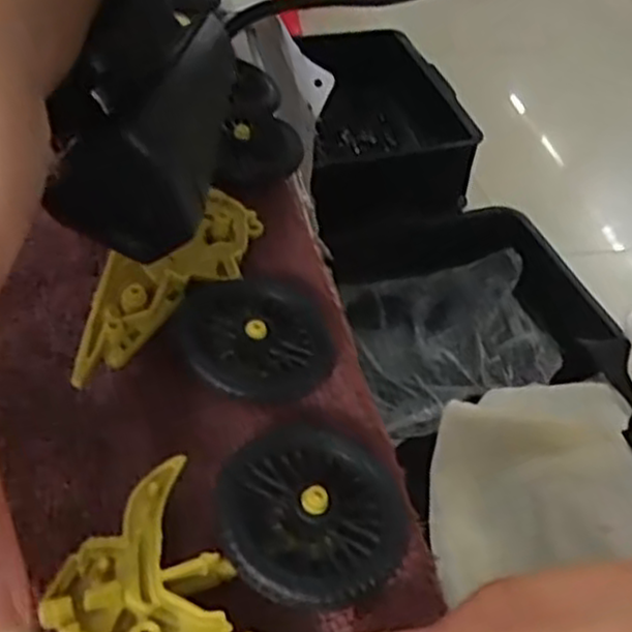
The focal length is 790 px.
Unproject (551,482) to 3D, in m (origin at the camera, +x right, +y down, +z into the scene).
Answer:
(0.091, 0.064, 0.306)

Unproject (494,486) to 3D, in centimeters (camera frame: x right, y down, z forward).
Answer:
(7.3, 6.9, 32.2)

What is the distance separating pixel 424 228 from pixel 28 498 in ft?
3.13

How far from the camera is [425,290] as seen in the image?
1095 mm

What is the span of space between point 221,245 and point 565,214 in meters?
1.60

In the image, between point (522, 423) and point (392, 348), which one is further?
point (392, 348)

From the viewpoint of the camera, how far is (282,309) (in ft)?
0.65

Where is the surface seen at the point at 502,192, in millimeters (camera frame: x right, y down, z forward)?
(375, -248, 1588)

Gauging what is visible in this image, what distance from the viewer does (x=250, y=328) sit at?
18.7 cm

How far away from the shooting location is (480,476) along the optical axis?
324 millimetres

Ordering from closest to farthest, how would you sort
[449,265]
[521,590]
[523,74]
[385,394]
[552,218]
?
1. [521,590]
2. [385,394]
3. [449,265]
4. [523,74]
5. [552,218]

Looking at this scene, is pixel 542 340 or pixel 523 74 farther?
pixel 523 74

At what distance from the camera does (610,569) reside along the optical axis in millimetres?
129

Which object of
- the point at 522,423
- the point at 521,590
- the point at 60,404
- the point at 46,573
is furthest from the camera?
the point at 522,423

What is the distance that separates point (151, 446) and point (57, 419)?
22mm

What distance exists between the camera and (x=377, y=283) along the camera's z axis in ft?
3.55

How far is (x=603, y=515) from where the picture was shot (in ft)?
0.93

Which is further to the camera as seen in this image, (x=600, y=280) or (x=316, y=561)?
(x=600, y=280)

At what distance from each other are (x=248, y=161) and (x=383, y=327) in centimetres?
80.9

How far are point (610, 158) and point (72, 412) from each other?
171.2 cm

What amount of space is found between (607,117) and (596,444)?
1.51 m

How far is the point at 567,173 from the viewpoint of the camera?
1.65 meters

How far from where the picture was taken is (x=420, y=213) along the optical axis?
1.07m
